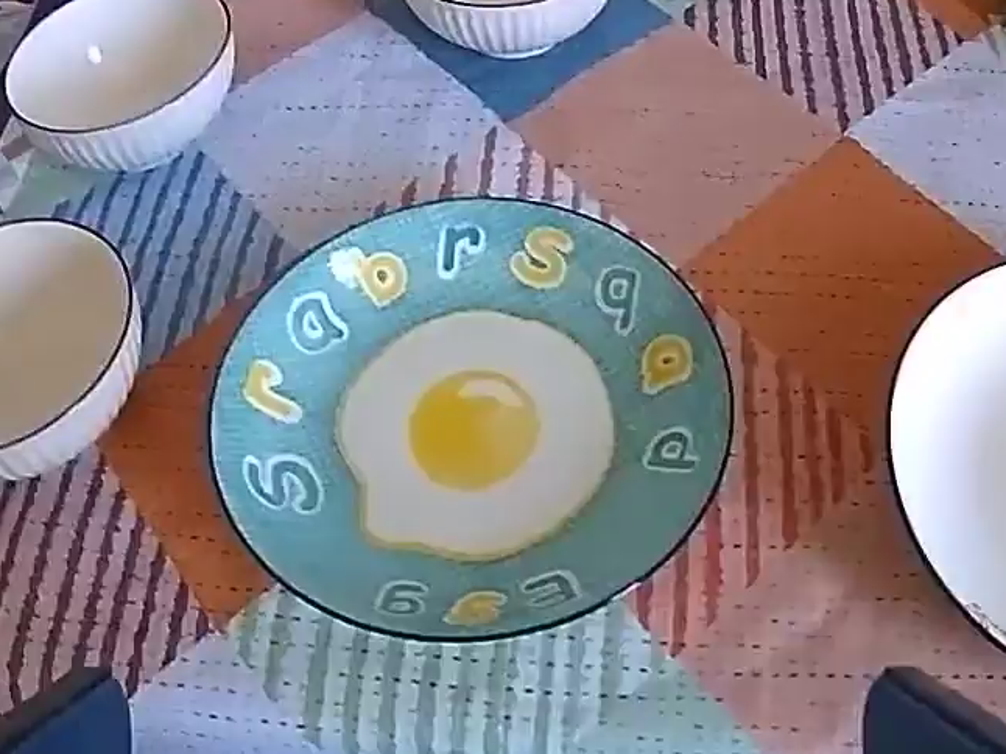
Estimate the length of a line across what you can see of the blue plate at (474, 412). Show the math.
True size ≈ 20.0 cm
Edge pixels: (211, 419), (731, 419)
Size in pixels = 731 - 211 = 520 px
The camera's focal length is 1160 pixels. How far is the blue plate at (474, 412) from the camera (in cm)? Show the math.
Distance from the camera = focal length × true size / size in pixels = 1160 × 20.0 / 520 = 44.6 cm
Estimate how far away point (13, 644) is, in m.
0.429
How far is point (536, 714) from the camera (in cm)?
40.2
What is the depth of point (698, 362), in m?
0.447
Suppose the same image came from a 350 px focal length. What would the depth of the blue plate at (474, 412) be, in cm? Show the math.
Distance from the camera = focal length × true size / size in pixels = 350 × 20.0 / 520 = 13.5 cm
